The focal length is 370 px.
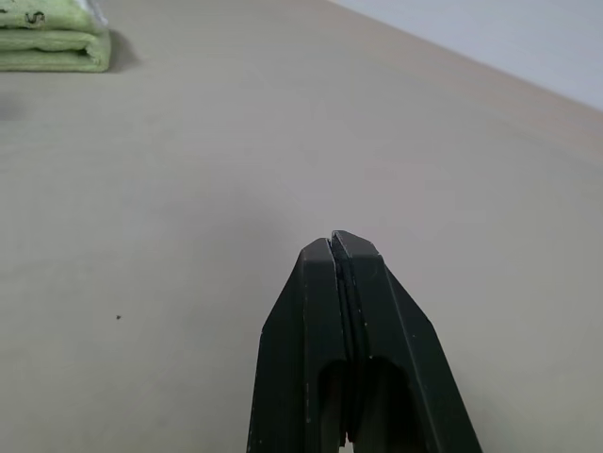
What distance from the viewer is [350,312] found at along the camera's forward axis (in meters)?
0.07

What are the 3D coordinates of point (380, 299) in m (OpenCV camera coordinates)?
(0.015, 0.013, 0.067)

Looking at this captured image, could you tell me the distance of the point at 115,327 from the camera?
0.497ft

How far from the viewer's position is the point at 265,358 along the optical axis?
6.1 cm

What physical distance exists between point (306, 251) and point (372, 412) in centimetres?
3.4

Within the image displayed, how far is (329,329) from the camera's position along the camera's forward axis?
6.3 cm

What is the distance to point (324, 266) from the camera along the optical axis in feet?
0.24

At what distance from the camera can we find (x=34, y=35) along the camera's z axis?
12.85 inches

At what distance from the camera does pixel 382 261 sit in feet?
0.25

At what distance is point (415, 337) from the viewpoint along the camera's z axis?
0.208 feet

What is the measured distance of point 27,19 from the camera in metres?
0.32

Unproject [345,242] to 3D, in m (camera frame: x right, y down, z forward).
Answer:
(0.011, 0.004, 0.085)

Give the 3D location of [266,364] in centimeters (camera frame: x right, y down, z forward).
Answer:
(-0.5, 2.3, 6.0)
